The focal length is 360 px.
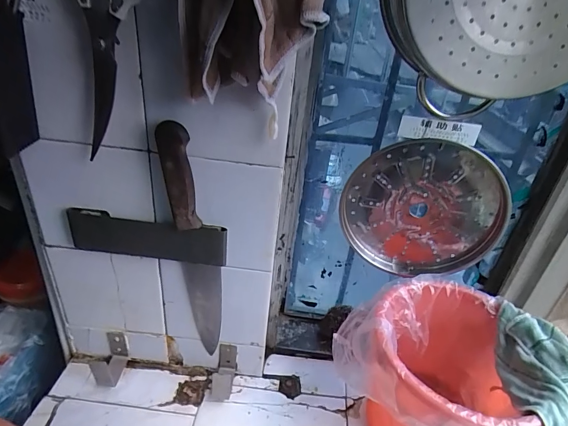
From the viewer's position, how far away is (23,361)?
60.4cm

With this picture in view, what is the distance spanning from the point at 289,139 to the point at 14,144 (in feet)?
0.969

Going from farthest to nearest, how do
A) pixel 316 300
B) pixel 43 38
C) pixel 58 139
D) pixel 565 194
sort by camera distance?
pixel 316 300
pixel 565 194
pixel 58 139
pixel 43 38

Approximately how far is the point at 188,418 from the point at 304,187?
15.14 inches

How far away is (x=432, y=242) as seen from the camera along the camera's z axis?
57.8cm

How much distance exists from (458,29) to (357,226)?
313mm

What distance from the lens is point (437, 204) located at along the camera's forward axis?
1.782ft

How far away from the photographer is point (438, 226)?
22.10 inches

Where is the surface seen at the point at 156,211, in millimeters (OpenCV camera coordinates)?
(-157, -2, 449)

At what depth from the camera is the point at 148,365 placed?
1.959 feet

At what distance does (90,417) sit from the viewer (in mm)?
524

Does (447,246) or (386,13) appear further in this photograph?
(447,246)

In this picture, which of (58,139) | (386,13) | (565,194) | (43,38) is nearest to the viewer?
(43,38)

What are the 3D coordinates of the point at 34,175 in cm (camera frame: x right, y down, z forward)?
(-29.5, -4.4, 43.3)

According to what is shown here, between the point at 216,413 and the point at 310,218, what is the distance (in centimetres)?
32.9

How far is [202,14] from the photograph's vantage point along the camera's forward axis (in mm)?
299

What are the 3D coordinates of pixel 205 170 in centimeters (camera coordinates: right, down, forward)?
(-9.1, -4.9, 42.2)

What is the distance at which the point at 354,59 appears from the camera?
3.961 ft

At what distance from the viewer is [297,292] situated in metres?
0.670

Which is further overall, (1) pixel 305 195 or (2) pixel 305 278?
(2) pixel 305 278

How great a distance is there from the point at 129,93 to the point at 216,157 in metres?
0.111

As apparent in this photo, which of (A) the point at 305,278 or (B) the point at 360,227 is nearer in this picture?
(B) the point at 360,227

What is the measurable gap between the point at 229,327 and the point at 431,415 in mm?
292
